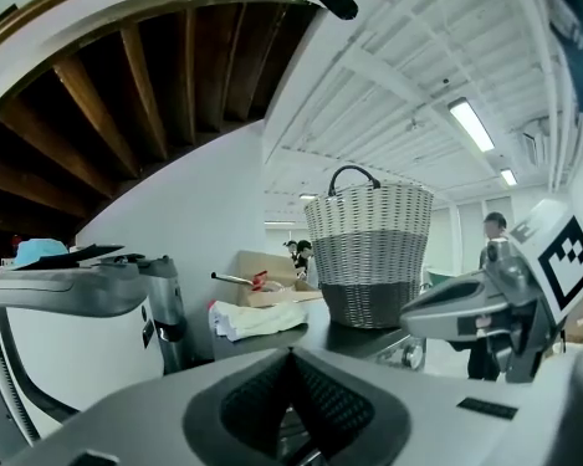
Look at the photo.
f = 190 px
Along the optical axis, the point at x=453, y=261 is offset behind the point at x=201, y=193 by 2.96 metres.
The camera is separated from the point at x=378, y=154 by 2.86 metres.
Going straight from the point at x=405, y=251 to the point at x=236, y=245 covers 1.48 metres.
Measured from the camera, the point at x=236, y=245 is 1.71 metres away.
The 3D distance between the point at x=453, y=261 and the point at x=445, y=199 comes to 1.85 metres.
Of the point at x=445, y=199 and the point at x=405, y=251, the one with the larger depth is the point at x=445, y=199.
A straight line from the point at x=201, y=193 to the point at x=122, y=229 would be 0.77 metres long.
